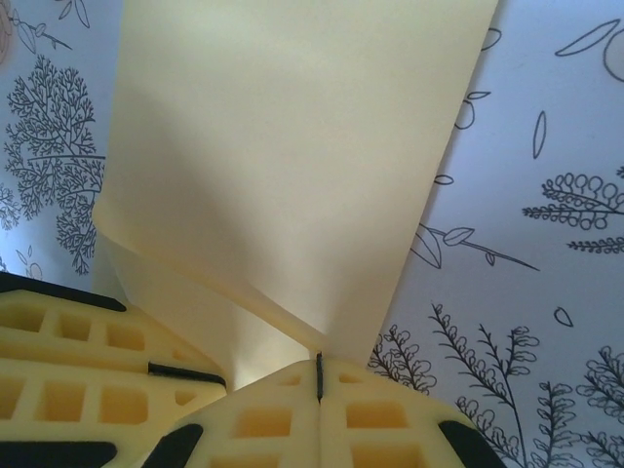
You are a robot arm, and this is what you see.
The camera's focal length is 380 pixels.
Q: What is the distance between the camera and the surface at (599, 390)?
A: roughly 7.4 cm
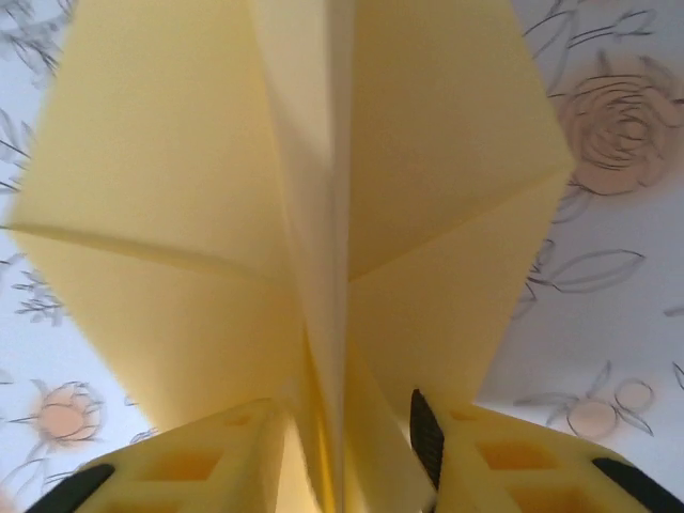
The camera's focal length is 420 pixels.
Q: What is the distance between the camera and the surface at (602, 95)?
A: roughly 9.1 cm
